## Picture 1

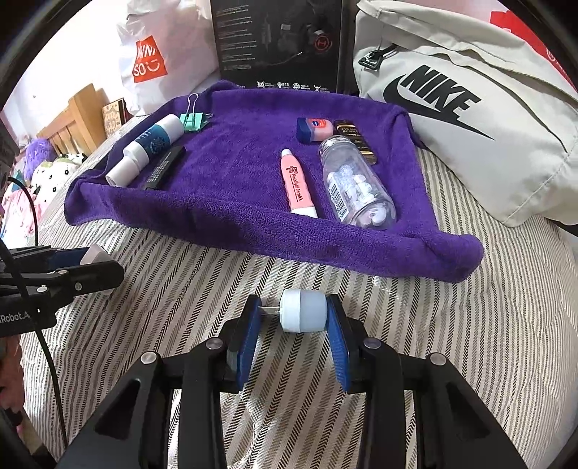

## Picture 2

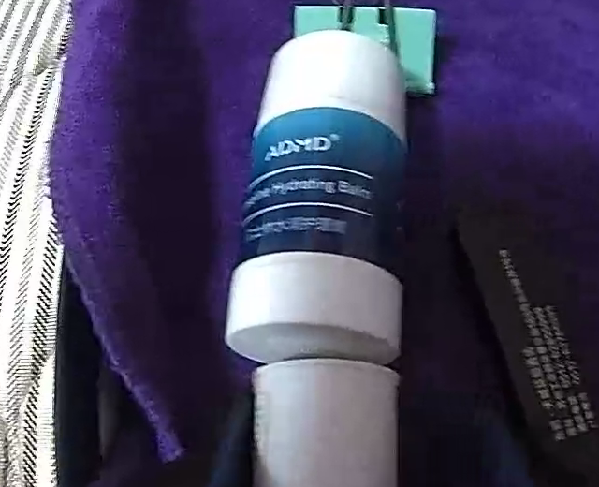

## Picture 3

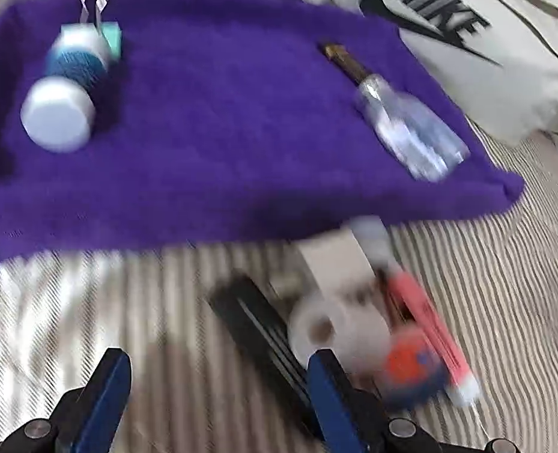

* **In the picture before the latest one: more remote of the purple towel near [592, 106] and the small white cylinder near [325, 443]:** the purple towel
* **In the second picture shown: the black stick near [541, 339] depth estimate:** 0.121 m
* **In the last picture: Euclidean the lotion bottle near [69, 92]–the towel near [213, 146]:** 0.083 m
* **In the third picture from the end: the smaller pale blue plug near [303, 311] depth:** 0.104 m
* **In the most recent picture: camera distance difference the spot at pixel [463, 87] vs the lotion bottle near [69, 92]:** 0.163 m
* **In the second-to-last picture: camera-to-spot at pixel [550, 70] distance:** 0.175 m
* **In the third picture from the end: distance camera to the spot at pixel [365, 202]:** 0.122 m
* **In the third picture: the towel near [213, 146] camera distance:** 0.198 m
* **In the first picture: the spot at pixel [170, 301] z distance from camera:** 0.126 m
